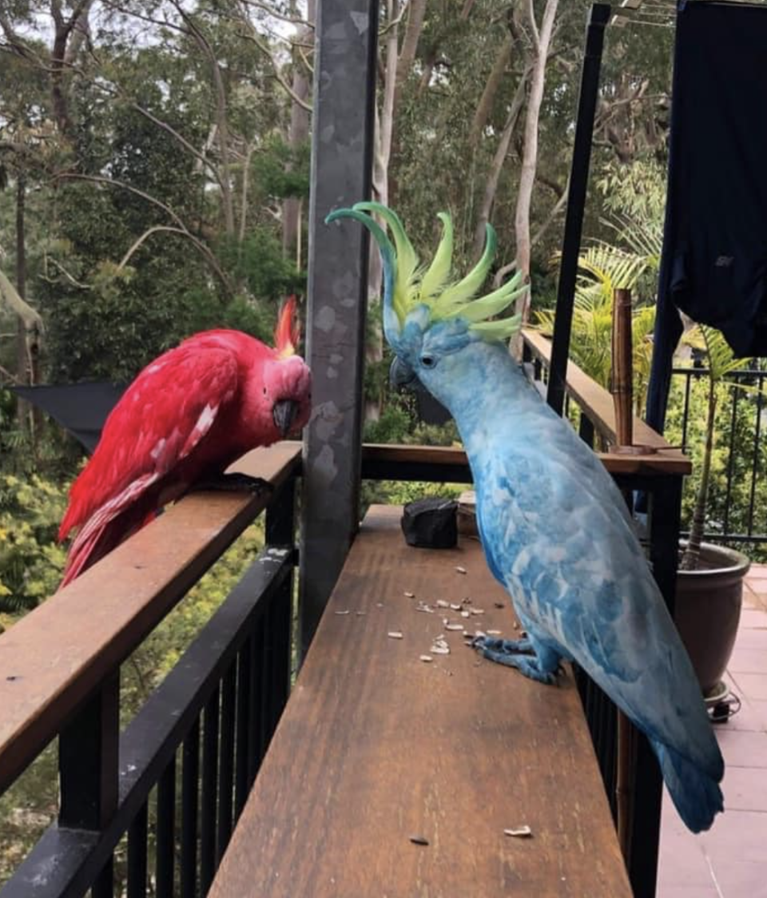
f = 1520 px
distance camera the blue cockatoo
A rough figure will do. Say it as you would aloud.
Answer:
one hundred sixteen centimetres
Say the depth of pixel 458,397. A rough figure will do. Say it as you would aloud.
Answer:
one hundred twenty-four centimetres
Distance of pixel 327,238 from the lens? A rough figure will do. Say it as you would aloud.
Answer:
one hundred forty centimetres
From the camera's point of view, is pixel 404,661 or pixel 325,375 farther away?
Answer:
pixel 325,375
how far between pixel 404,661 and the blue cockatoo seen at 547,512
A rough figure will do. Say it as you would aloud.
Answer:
seventeen centimetres
